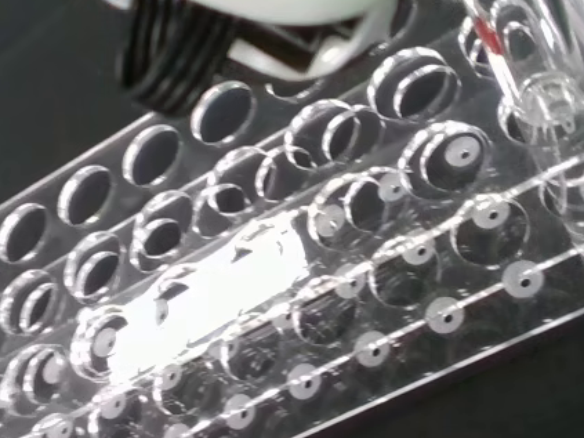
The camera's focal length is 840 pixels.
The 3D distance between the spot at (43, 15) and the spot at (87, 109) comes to 8.0 centimetres.
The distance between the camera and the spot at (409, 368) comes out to 24.7 centimetres.
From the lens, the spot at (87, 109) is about 37.6 centimetres away.
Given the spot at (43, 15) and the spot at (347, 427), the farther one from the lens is the spot at (43, 15).
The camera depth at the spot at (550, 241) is 21.8 centimetres.
